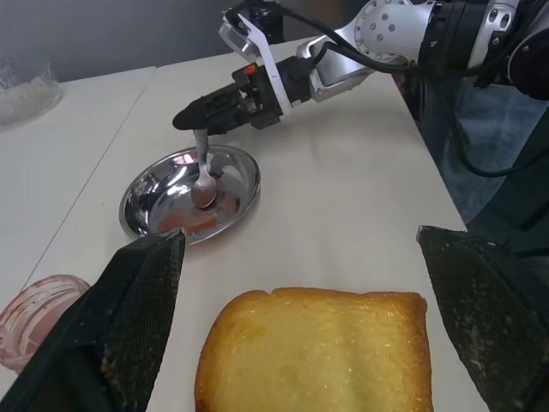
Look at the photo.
Operator: How far does the spoon near 202,177 lie from the point of view of this shot? (in centimeters)
Robot: 35.4 cm
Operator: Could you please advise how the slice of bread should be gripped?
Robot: Gently, by its sides, without squashing it
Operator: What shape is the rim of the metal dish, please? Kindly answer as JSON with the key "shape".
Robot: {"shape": "round"}
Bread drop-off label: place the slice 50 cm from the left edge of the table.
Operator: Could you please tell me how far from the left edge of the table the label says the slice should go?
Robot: 50 cm
Operator: If I drew a straight line from the spot at 27,334 to the spot at 141,334, how long would it be? (in centimeters)
Robot: 16.3 cm
Operator: Estimate the camera's range to the spot at 263,99. (in centimeters)
Robot: 32.8 cm
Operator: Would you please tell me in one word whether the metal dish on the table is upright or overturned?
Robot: Upright
